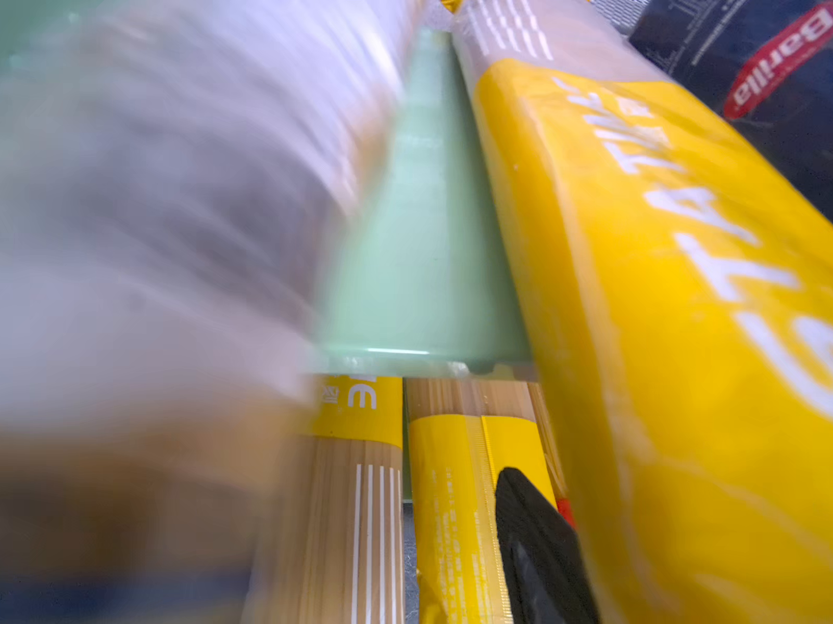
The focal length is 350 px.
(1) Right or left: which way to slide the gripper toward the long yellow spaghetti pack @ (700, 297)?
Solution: right
